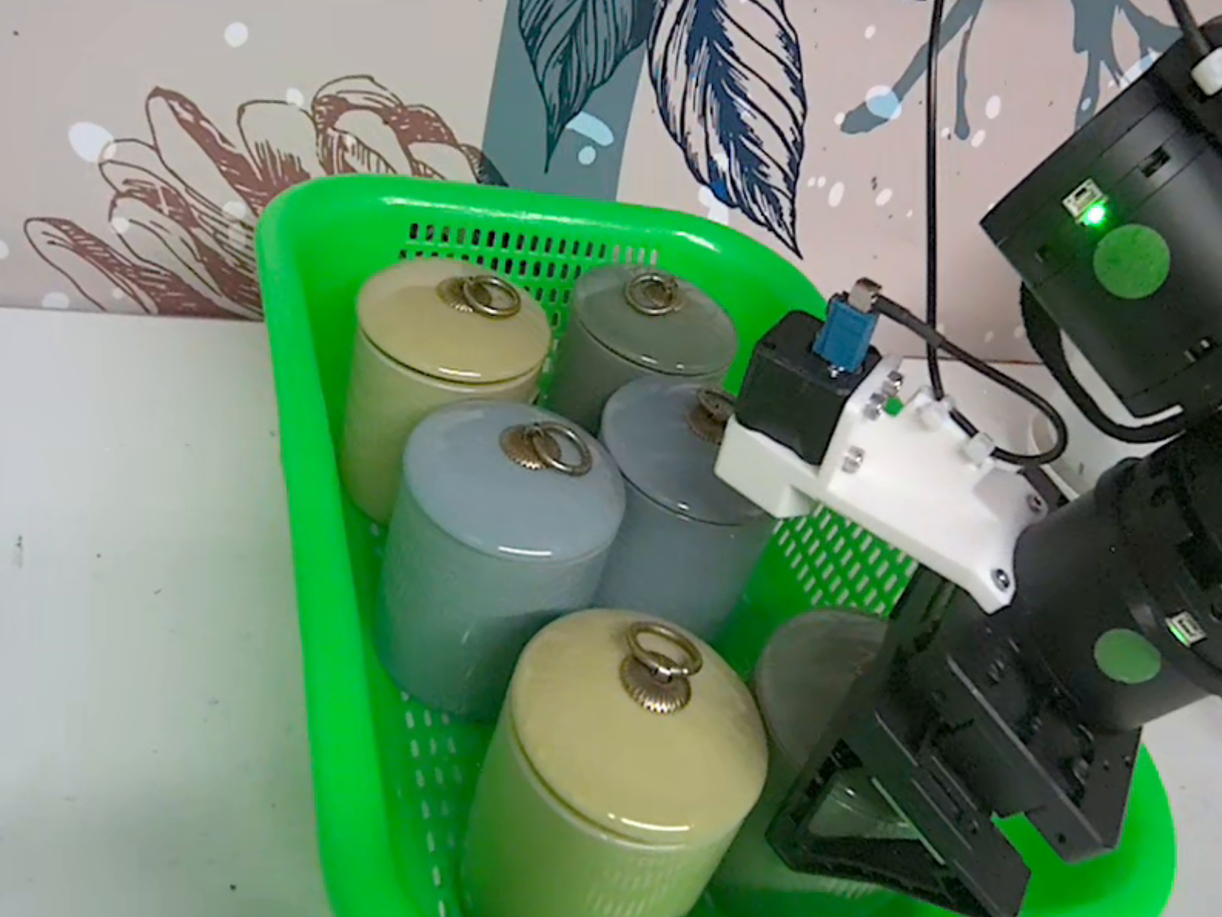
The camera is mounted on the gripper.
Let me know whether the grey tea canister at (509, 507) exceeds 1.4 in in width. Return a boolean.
True

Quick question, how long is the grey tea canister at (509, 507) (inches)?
Roughly 4.3 in.

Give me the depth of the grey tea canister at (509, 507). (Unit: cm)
Roughly 34.9 cm.

